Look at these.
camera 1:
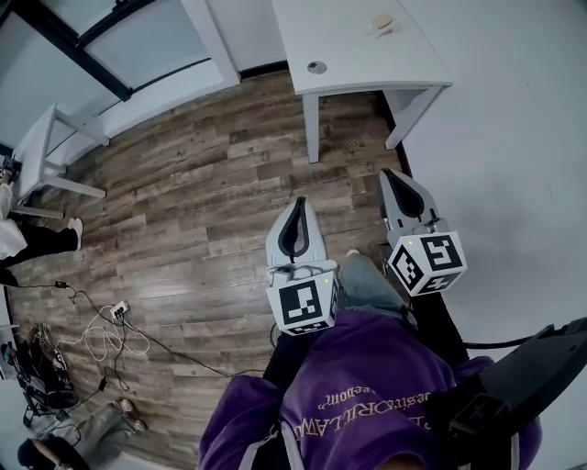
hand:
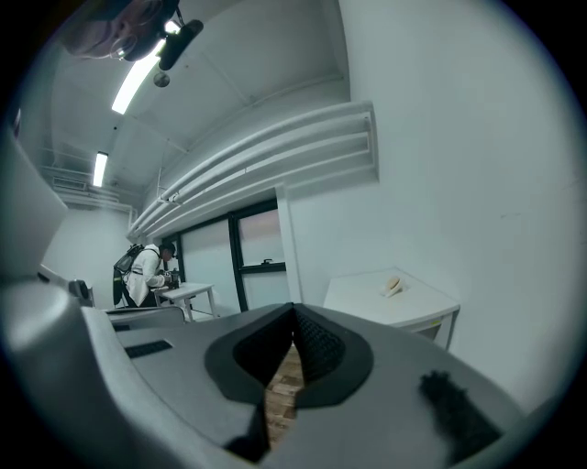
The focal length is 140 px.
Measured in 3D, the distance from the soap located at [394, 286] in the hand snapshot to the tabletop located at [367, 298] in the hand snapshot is 0.5 feet.
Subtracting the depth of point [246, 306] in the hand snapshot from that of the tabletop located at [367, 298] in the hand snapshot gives -3.6 feet.
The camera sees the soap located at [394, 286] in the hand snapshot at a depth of 2.1 feet.
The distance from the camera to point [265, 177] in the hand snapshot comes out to 5.3 feet.
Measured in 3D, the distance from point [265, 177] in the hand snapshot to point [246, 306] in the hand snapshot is 5.9 feet.
